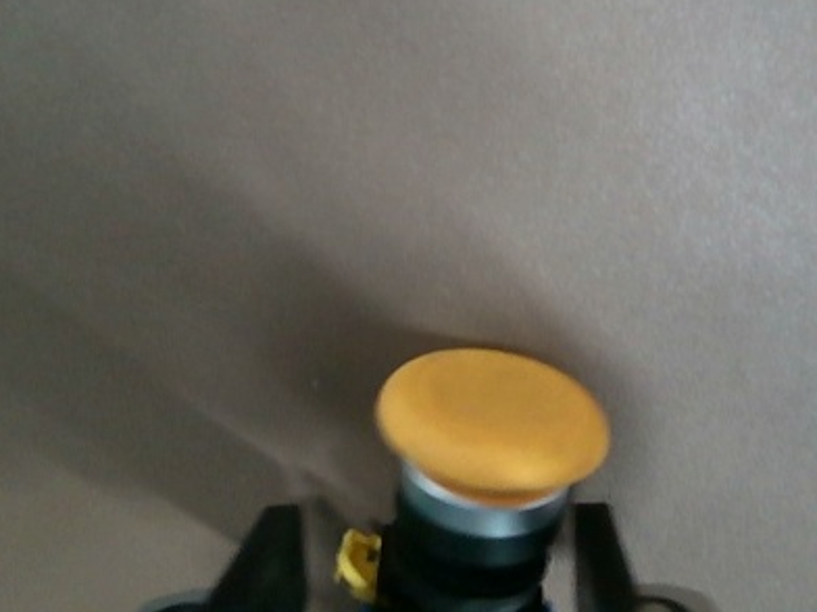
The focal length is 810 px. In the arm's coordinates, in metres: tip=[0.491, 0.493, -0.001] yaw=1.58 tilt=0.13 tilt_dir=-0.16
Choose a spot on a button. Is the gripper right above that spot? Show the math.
Button: pixel (490, 423)
Where the gripper would land: (437, 542)
Offset right in the picture ≈ 0.012 m
Offset up in the picture ≈ 0.038 m
Picture right, in the arm's axes = (cos(yaw), sin(yaw)) = (cos(1.58), sin(1.58)) = (-0.009, 1.000)
Picture up, in the arm's axes = (-sin(yaw), cos(yaw)) = (-1.000, -0.009)
Move = offset right × picture right + offset up × picture up = 0.012 × (-0.009, 1.000) + 0.038 × (-1.000, -0.009) = (-0.038, 0.012) m
Goal = tip + move = (0.491, 0.493) + (-0.038, 0.012) = (0.453, 0.505) m
Length of the move = √((-0.038)² + 0.012²) = 0.040 m
Lined up (within 0.02 m)? 0.040 ≥ 0.02, so no
